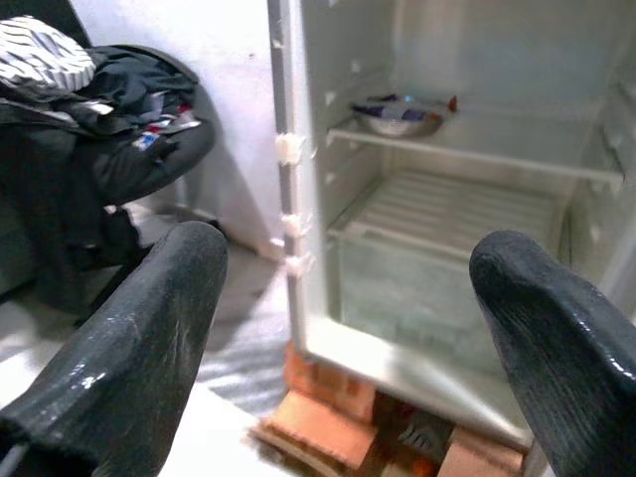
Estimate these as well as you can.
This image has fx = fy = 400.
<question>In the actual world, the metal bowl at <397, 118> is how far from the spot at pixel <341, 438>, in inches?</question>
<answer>24.7 inches</answer>
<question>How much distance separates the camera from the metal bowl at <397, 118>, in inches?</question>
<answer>22.3 inches</answer>
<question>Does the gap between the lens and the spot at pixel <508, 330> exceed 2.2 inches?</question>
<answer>Yes</answer>
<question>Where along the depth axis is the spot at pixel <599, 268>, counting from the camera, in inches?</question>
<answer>18.6 inches</answer>
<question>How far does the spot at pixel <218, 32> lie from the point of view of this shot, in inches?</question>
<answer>42.5 inches</answer>
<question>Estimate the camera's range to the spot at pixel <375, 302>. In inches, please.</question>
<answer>29.6 inches</answer>
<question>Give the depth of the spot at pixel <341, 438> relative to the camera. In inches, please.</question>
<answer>31.6 inches</answer>
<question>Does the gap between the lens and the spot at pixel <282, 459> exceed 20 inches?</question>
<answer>Yes</answer>
